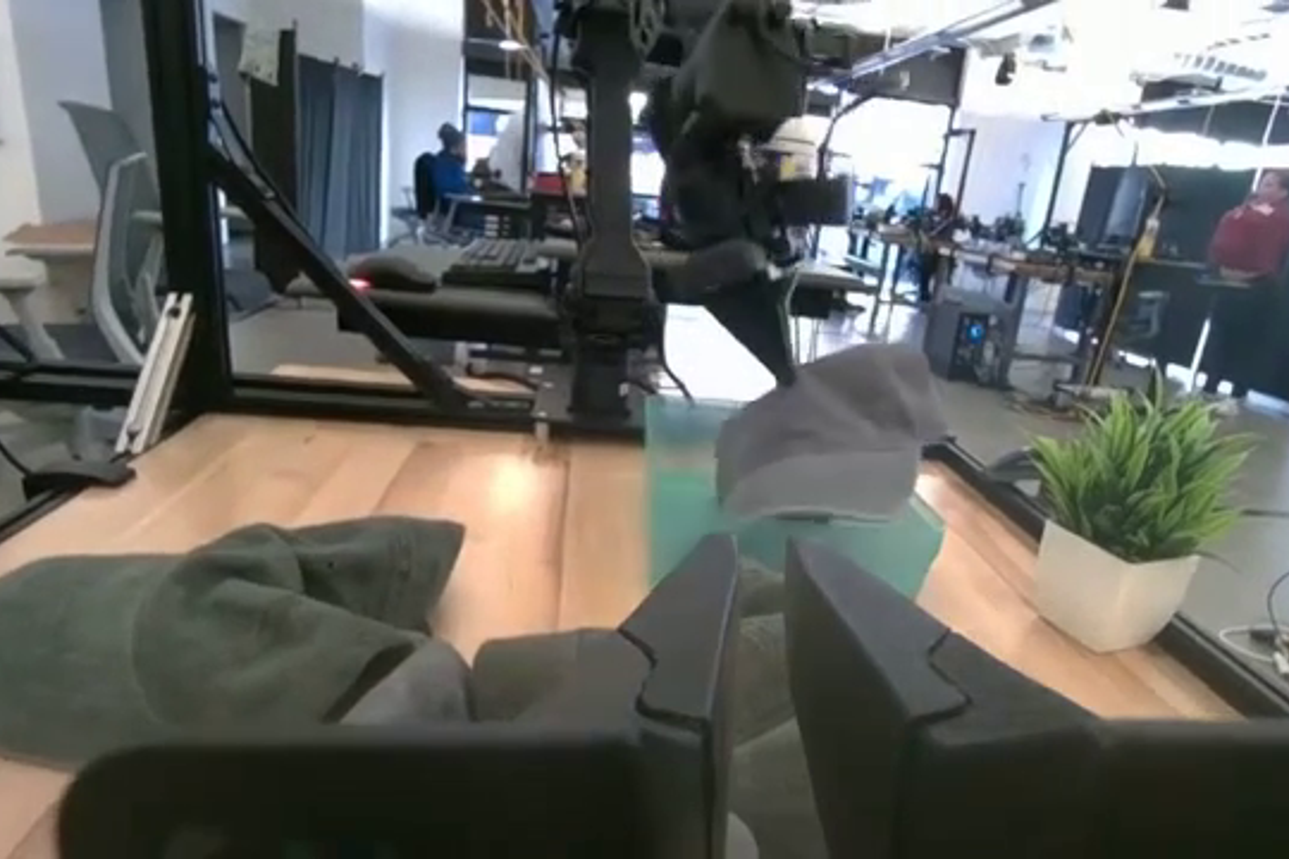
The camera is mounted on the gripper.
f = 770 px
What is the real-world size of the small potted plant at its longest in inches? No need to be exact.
6 in.
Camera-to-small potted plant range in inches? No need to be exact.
18 in.
